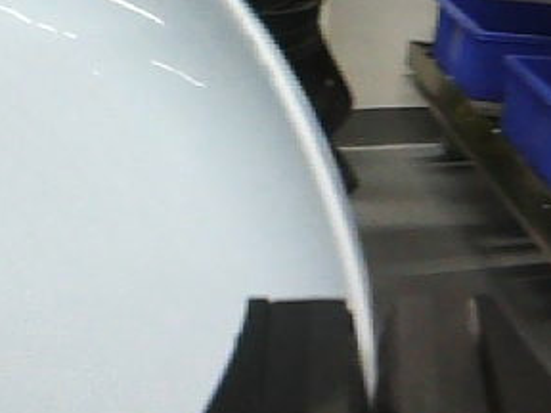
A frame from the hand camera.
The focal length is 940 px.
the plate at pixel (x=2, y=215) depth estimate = 6.5 in
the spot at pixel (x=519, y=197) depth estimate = 65.6 in
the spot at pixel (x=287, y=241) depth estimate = 5.7 in
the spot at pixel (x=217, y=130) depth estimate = 5.9 in
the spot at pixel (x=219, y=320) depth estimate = 6.0 in
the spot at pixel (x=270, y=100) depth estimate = 5.6 in
